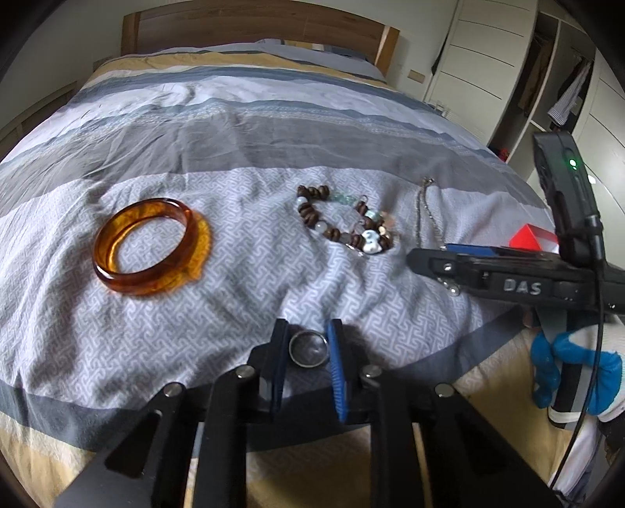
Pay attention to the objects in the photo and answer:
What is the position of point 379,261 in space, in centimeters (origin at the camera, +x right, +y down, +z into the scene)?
(4.6, -0.1, 15.4)

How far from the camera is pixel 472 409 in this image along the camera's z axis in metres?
0.053

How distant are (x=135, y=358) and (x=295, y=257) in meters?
0.105

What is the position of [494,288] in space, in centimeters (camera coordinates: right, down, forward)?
(9.8, 1.4, 9.9)

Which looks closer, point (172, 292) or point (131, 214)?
point (172, 292)

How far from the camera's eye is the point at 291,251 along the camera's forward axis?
5.61 inches

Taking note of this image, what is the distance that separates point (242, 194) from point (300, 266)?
0.249 feet

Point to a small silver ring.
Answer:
(309, 348)

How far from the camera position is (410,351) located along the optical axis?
0.117 metres

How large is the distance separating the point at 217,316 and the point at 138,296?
47mm

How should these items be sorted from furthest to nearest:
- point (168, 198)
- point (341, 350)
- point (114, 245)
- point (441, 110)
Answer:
point (441, 110)
point (168, 198)
point (114, 245)
point (341, 350)

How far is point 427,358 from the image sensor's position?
4.55 inches

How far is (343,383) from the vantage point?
74 mm

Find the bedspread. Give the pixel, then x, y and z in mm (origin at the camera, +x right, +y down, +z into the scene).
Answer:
(242, 274), at (-36, 6, 126)

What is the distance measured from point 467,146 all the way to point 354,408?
739 mm

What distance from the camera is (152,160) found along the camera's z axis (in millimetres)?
180

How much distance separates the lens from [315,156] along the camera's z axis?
0.228m

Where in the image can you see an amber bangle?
(150,246)

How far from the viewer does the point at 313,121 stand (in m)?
0.309

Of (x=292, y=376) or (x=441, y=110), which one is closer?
(x=292, y=376)
